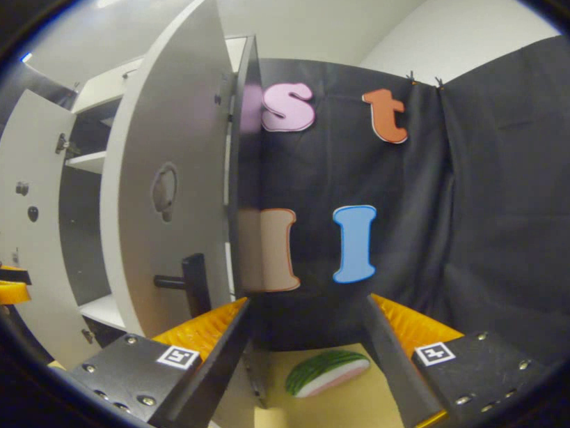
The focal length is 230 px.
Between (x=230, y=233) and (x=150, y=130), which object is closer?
(x=150, y=130)

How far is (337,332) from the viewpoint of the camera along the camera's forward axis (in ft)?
2.451

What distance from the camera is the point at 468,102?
23.66 inches

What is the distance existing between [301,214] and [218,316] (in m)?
0.606

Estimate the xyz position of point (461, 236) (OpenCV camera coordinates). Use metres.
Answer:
(0.708, 0.112, 0.691)

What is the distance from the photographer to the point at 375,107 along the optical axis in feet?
2.402

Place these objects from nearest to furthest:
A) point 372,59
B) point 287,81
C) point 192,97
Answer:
point 192,97 → point 287,81 → point 372,59

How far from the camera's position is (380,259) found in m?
0.745

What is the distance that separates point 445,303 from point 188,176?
105.2 centimetres

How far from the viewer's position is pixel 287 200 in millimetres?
712

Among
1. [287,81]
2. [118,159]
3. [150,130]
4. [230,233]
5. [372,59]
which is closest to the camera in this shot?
[118,159]

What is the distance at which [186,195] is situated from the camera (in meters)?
0.205

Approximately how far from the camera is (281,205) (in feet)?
2.334

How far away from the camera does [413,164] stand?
746 mm

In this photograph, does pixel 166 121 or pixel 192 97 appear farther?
pixel 192 97

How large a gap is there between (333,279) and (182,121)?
0.710 meters

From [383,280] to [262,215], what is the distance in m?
0.521

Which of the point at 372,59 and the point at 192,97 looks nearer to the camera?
the point at 192,97

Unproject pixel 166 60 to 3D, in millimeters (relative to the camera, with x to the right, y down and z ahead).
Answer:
(-99, -135, 118)

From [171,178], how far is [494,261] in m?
0.933

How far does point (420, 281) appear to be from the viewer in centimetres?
75.7

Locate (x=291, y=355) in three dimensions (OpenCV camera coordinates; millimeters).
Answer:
(8, 633, 715)

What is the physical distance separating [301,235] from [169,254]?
22.81 inches
